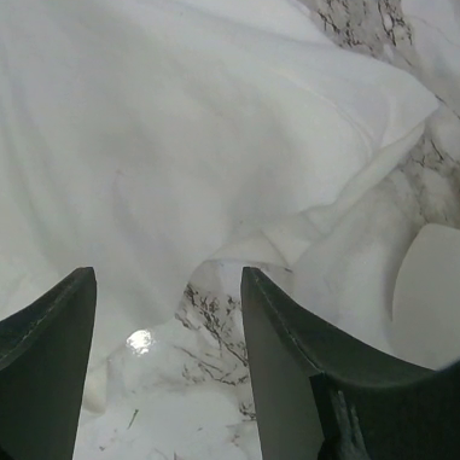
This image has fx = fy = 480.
In the photo, the white cloth located at x=53, y=111 is found to the left of the gripper.
The approach-axis offset between the TCP and the white cloth located at x=53, y=111 is 0.09 m.
